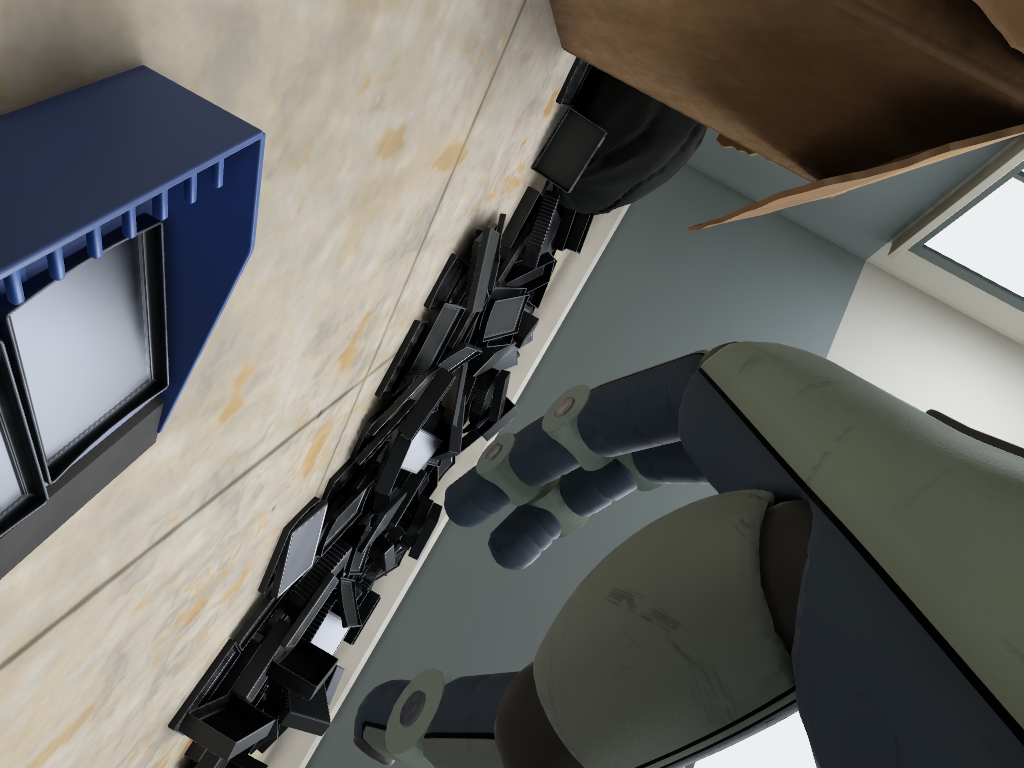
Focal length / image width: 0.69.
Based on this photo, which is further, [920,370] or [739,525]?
[920,370]

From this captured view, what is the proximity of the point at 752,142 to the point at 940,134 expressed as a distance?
0.284 m

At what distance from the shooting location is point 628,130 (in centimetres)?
98.6

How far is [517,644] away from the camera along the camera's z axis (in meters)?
2.153

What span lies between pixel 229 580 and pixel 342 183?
41.8 cm

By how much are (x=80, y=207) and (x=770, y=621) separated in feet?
0.640

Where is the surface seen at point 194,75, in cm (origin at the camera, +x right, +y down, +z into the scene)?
(-11.9, -11.5, 26.8)

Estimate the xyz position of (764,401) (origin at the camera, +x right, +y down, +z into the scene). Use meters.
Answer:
(0.034, 0.002, 0.096)

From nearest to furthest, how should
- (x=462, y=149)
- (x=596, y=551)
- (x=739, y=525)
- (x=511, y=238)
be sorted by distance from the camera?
1. (x=739, y=525)
2. (x=462, y=149)
3. (x=511, y=238)
4. (x=596, y=551)

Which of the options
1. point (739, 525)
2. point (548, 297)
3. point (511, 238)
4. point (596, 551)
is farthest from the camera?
point (548, 297)

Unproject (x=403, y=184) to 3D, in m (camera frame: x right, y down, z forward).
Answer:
(-0.083, -0.152, 0.547)

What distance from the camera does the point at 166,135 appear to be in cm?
22.0

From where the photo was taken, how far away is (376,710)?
0.124 metres

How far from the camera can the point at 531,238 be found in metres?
1.061

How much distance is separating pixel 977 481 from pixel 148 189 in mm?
209

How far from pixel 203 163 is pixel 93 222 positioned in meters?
0.042

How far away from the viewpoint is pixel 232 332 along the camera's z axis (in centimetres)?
40.9

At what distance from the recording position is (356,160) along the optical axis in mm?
443

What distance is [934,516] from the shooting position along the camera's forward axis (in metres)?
0.064

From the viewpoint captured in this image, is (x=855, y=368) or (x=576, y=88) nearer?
(x=576, y=88)

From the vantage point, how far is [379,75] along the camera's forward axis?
41.1 cm

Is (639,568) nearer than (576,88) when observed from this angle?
Yes

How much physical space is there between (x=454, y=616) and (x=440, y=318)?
150.3 cm
